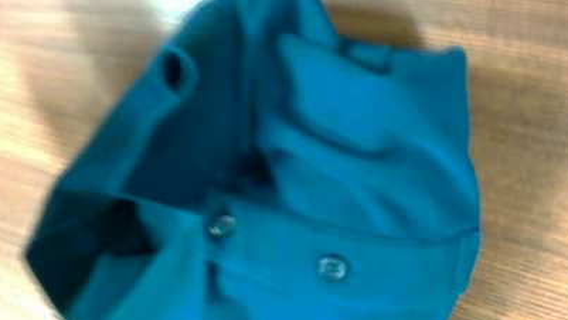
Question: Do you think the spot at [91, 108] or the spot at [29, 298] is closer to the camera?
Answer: The spot at [91, 108]

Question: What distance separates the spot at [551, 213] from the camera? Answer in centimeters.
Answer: 22.5 centimeters

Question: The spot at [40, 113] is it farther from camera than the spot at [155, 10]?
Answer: Yes

